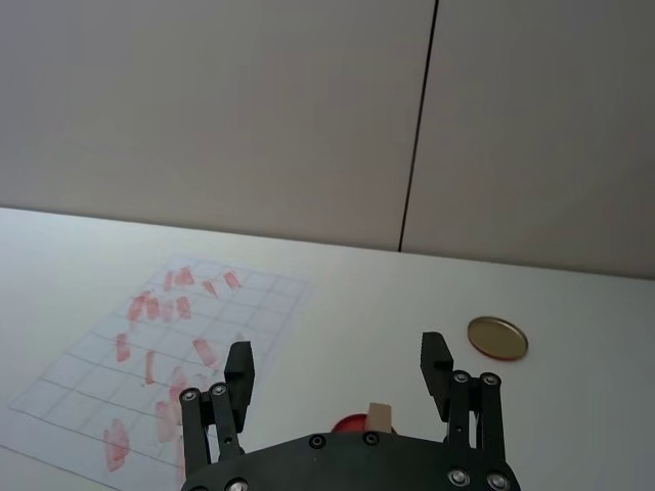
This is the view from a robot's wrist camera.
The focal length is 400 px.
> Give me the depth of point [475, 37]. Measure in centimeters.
In camera coordinates, point [475, 37] has a depth of 48.0 centimeters.
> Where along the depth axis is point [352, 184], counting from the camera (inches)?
Point [352, 184] sits 22.6 inches from the camera.
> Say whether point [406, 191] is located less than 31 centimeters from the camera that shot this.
no
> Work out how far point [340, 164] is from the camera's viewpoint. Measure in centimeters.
Point [340, 164] is at a depth of 56.5 centimeters.
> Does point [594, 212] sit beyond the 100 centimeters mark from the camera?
no
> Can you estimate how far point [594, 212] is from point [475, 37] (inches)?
In the real scene, point [475, 37] and point [594, 212] are separated by 11.4 inches, point to point.
